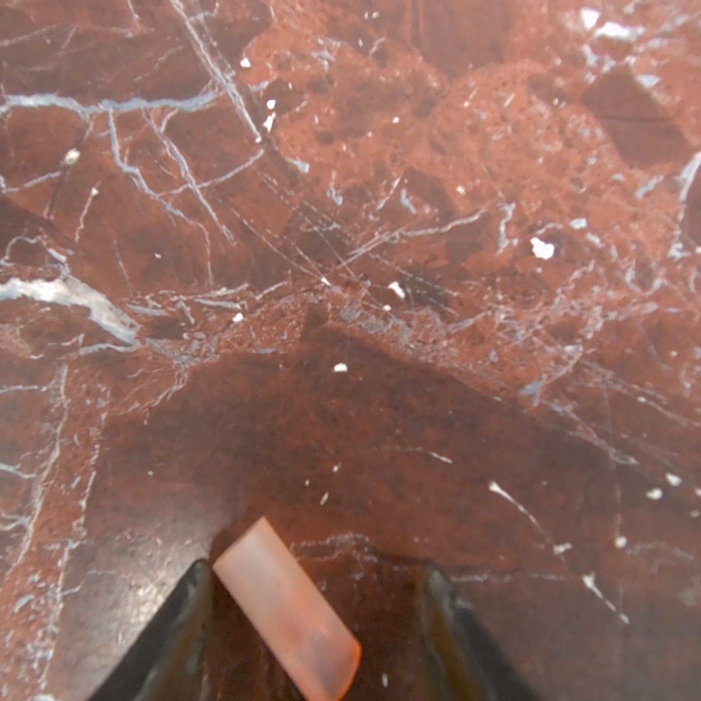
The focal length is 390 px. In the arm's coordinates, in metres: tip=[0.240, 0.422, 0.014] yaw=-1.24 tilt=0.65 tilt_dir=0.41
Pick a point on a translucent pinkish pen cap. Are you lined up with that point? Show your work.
Translucent pinkish pen cap: pixel (317, 651)
Going straight down, the gripper lands at: (303, 579)
Offset right in the image ≈ 0.003 m
Offset up in the image ≈ -0.014 m
Image right, in the arm's axes = (cos(yaw), sin(yaw)) = (cos(-1.24), sin(-1.24)) = (0.325, -0.946)
Image up, in the arm's axes = (-sin(yaw), cos(yaw)) = (0.946, 0.325)
Move = offset right × image right + offset up × image up = 0.003 × (0.325, -0.946) + (-0.014) × (0.946, 0.325) = (-0.012, -0.007) m
Target = tip + move = (0.240, 0.422) + (-0.012, -0.007) = (0.228, 0.415) m
Distance to move = √((-0.012)² + (-0.007)²) = 0.014 m
Lined up (within 0.02 m)? 0.014 < 0.02, so yes
